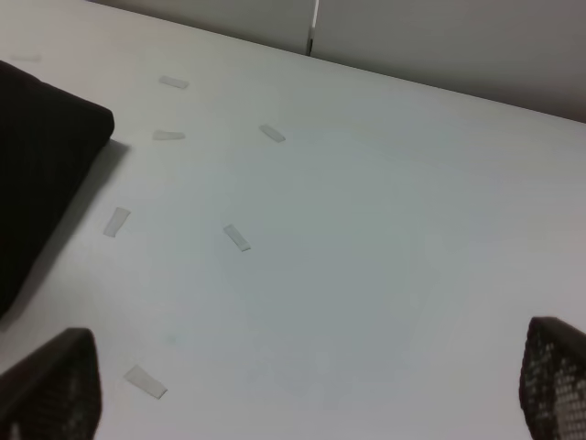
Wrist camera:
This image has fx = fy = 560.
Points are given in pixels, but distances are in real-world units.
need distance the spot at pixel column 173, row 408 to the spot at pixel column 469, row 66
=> Around 51.9 cm
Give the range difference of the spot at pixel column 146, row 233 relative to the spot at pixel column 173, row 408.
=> Around 9.7 cm
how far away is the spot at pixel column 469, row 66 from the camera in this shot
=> Around 66.9 cm
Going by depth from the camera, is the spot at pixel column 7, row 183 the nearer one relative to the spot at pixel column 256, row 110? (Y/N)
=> Y
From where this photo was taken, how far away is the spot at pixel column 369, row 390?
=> Around 39.4 cm
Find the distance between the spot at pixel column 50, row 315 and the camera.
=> Around 38.8 cm
